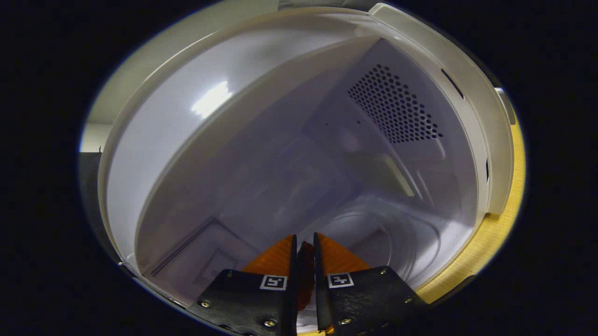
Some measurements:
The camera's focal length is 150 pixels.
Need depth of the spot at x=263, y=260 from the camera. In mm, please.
about 92 millimetres
